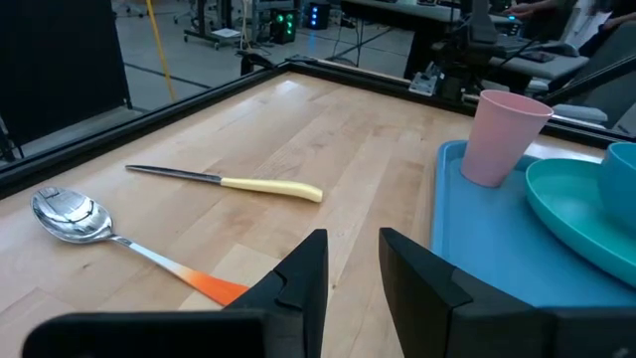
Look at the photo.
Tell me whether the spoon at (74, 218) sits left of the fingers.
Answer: Yes.
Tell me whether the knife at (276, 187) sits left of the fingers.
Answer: Yes.
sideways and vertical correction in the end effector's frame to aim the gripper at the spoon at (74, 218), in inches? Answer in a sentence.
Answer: The sideways and vertical offset from the gripper's axis to the spoon at (74, 218) is 8.3 inches to the left and 2.4 inches down.
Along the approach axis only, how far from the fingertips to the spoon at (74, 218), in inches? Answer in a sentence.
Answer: The gripper's remaining advance to be level with the spoon at (74, 218) is 5.3 inches.
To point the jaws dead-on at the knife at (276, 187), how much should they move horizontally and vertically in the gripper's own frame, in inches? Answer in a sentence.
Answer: The sideways and vertical offset from the gripper's axis to the knife at (276, 187) is 2.3 inches to the left and 2.7 inches down.
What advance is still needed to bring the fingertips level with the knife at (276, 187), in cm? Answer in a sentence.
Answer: For the fingertips to be even with the knife at (276, 187), the arm must advance 22.5 centimeters.
